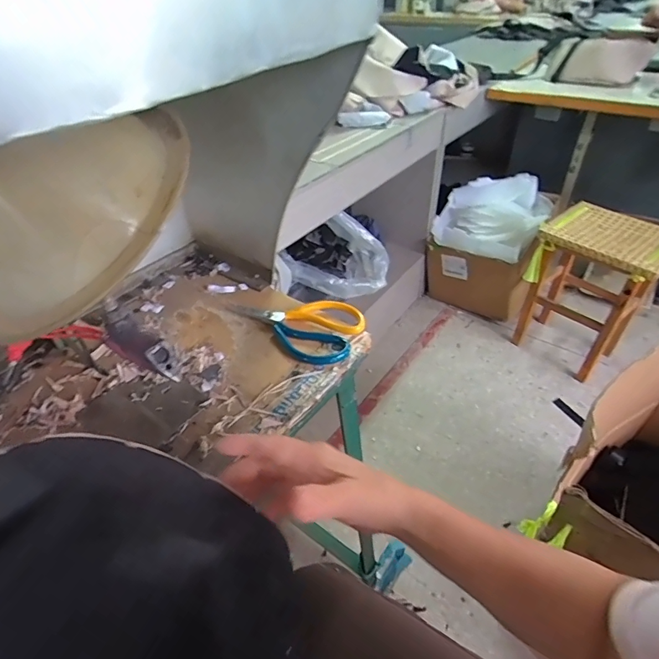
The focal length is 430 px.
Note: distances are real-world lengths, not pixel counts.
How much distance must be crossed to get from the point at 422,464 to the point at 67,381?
100.9 cm

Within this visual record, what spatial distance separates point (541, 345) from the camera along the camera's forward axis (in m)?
1.677

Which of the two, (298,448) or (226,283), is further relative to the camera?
(226,283)

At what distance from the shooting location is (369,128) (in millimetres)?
1282

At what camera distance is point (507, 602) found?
340 mm

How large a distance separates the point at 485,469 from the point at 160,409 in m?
1.088

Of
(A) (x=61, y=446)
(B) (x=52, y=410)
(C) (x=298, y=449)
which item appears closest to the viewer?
(A) (x=61, y=446)

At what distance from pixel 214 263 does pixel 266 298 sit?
0.129 metres

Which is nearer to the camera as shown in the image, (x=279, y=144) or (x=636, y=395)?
(x=279, y=144)

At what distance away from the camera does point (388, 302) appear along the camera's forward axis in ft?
6.135

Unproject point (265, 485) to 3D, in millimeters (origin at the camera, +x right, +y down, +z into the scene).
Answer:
(-50, 122, 338)

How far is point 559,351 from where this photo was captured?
164.4 cm

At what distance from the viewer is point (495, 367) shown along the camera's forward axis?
160.8cm

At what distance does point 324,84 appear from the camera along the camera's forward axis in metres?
0.413

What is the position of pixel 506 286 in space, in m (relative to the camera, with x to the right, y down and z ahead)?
(0.685, -0.166, 1.675)

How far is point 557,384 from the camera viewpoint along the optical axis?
150.0 cm

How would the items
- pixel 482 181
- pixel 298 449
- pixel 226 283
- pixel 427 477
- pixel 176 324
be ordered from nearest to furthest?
pixel 298 449
pixel 176 324
pixel 226 283
pixel 427 477
pixel 482 181

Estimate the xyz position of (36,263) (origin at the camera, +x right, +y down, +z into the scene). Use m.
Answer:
(-0.187, -0.042, 0.278)

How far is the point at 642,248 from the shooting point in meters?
1.250

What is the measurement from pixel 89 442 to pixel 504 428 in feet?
4.421

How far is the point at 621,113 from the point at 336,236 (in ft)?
3.363

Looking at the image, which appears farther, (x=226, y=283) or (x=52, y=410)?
(x=226, y=283)

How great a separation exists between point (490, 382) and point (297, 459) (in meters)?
1.377
